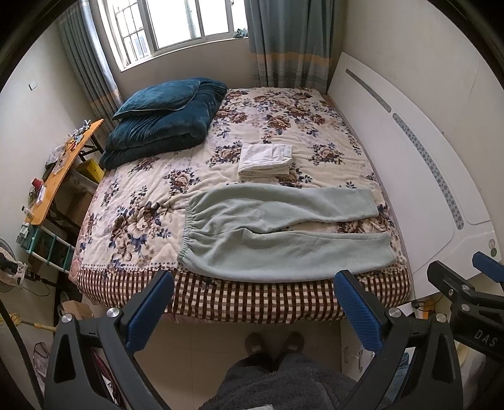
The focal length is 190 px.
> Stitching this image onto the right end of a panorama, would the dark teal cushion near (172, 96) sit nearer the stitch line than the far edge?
yes
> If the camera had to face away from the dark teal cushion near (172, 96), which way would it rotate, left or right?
right
